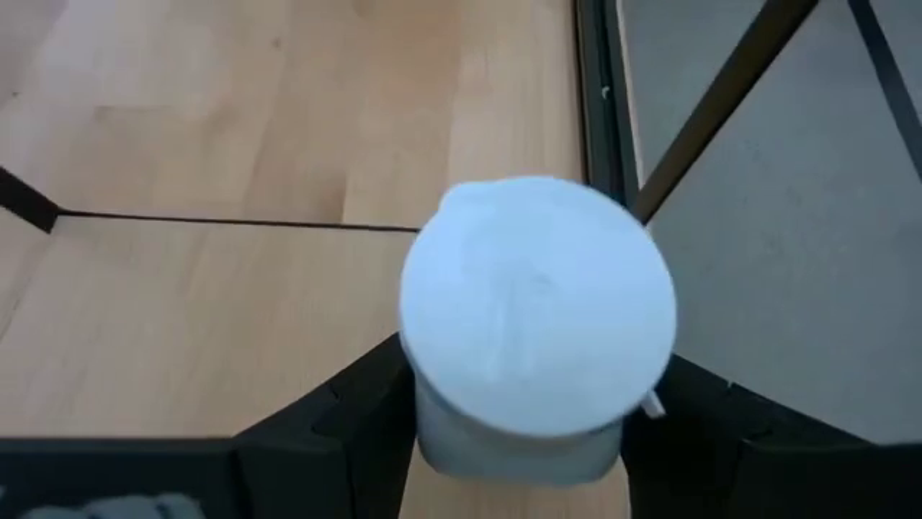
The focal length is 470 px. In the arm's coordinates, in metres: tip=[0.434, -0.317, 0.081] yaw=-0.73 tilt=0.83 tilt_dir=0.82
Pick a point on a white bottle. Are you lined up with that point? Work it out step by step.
White bottle: at (536, 325)
Spot straight below the gripper: (508, 342)
Error right in the picture ~ 0.000 m
Error up in the picture ~ -0.009 m (measured parallel to the ground, though from here the point appears above the landing spot)
Picture right, in the arm's axes = (cos(yaw), sin(yaw)) = (cos(-0.73), sin(-0.73)) = (0.745, -0.667)
Picture up, in the arm's axes = (-sin(yaw), cos(yaw)) = (0.667, 0.745)
Move = error right * picture right + error up * picture up = 0.000 * (0.745, -0.667) + (-0.009) * (0.667, 0.745) = (-0.006, -0.007) m
Goal = tip + move = (0.434, -0.317) + (-0.006, -0.007) = (0.428, -0.324) m
Length of the move = sqrt((-0.006)**2 + (-0.007)**2) = 0.009 m
Lined up (within 0.02 m)? 0.009 < 0.02, so yes
